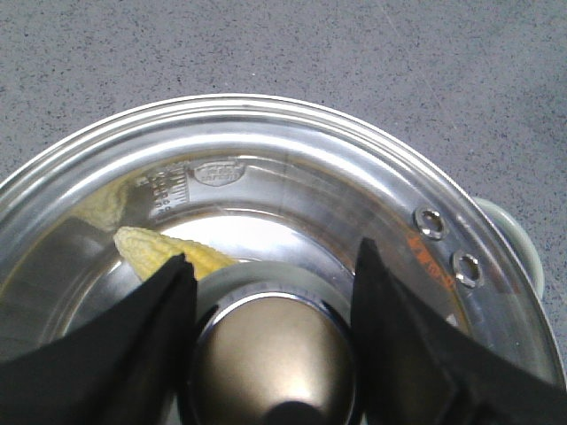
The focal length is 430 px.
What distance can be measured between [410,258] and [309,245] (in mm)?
72

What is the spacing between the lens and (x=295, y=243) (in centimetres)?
27.1

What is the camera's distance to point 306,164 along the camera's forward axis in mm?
221

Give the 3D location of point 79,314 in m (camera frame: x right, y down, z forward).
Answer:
(-0.101, 0.060, 0.217)

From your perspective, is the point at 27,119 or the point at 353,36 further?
the point at 353,36

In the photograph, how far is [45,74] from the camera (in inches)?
14.11

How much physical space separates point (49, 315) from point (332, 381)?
158 mm

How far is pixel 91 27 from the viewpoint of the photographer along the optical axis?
385 mm

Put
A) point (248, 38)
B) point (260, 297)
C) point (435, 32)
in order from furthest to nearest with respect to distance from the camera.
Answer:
point (435, 32) > point (248, 38) > point (260, 297)

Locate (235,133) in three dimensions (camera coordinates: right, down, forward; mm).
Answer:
(-24, -29, 212)

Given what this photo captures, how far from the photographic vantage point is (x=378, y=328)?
0.104 meters

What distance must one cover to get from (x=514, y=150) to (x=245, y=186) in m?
0.282

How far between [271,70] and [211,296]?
0.301 meters

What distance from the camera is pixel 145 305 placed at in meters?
0.089

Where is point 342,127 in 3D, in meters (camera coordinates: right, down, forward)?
(0.028, -0.032, 0.213)

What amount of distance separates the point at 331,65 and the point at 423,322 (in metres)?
0.356

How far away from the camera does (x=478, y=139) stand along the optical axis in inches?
15.77

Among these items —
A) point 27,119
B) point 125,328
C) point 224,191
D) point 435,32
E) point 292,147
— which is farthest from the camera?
point 435,32

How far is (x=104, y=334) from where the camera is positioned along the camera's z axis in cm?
7.8

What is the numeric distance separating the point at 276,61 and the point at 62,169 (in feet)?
0.852

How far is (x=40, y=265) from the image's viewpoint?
0.189 m

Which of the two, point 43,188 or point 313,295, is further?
point 43,188

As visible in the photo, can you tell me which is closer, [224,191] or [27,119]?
[224,191]
